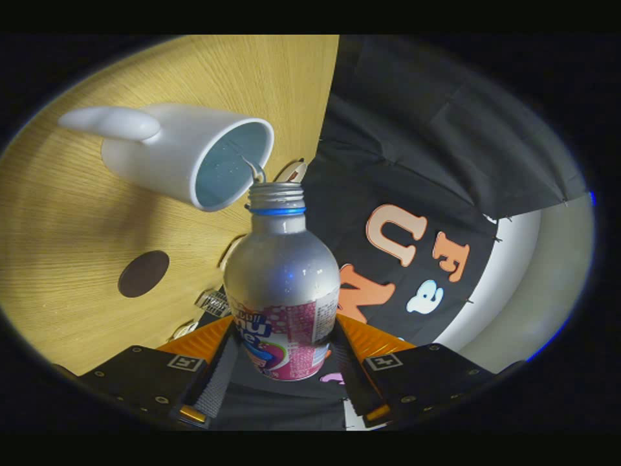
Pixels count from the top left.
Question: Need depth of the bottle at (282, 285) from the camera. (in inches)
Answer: 3.5 inches

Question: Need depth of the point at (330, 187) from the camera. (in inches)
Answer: 38.4 inches

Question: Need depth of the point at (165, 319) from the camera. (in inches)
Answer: 17.4 inches

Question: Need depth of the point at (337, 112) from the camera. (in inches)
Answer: 32.5 inches

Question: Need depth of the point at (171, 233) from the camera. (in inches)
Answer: 12.6 inches

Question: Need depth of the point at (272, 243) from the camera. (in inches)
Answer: 3.9 inches

